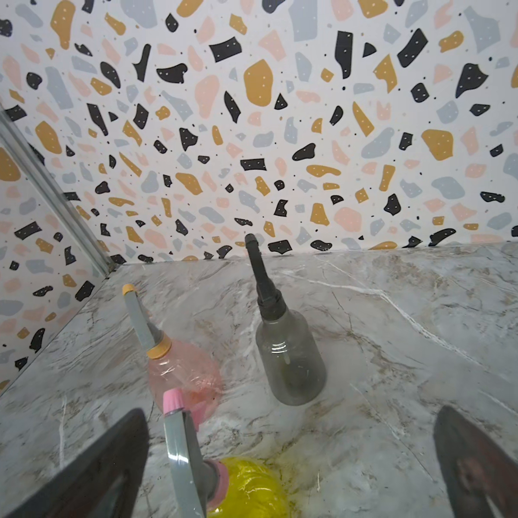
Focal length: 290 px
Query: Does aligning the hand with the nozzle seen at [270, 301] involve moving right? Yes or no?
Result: No
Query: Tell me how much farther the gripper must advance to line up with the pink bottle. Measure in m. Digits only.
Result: 0.22
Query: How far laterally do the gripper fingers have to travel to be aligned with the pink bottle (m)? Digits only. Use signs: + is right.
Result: -0.14
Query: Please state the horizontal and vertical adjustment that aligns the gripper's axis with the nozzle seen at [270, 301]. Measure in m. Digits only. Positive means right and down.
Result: -0.03, 0.10
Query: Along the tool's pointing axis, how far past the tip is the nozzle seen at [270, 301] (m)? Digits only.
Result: 0.20
